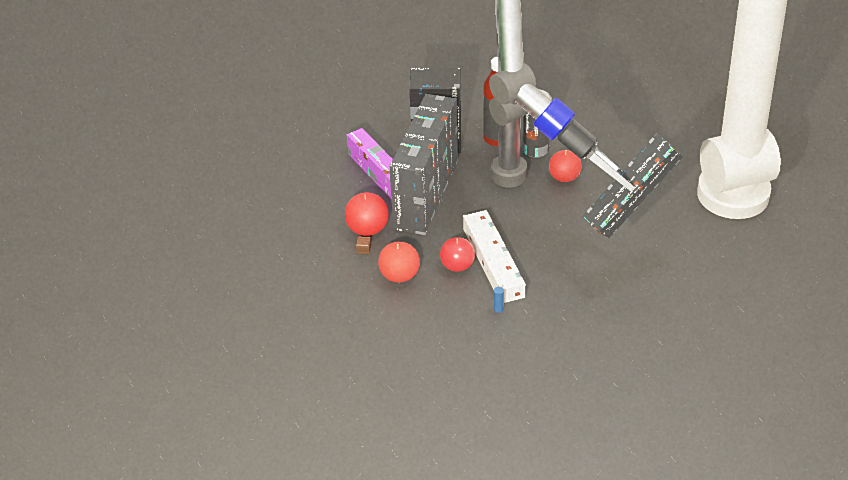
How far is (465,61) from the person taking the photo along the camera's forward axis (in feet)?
8.755

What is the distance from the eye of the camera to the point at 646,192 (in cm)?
204.6

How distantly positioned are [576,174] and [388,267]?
1.442 feet

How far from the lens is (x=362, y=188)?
2.379 m

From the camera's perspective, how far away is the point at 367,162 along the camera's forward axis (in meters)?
2.383

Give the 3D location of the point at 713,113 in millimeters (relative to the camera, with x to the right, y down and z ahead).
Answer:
(593, -259, 2510)

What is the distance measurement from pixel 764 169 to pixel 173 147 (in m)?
1.159

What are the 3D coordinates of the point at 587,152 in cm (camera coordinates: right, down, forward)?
(26.9, -14.4, 201.4)

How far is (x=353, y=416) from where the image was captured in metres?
1.980

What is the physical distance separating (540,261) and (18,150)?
3.599 ft

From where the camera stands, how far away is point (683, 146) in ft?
7.999

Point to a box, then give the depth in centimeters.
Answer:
[642,182], 202.2 centimeters

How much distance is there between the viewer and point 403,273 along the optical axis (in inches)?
84.76

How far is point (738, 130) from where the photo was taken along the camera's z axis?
2180 mm

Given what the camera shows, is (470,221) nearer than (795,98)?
Yes

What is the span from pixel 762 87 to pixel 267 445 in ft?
3.394

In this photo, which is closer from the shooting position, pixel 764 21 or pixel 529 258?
pixel 764 21

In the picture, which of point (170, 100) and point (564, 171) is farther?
point (170, 100)
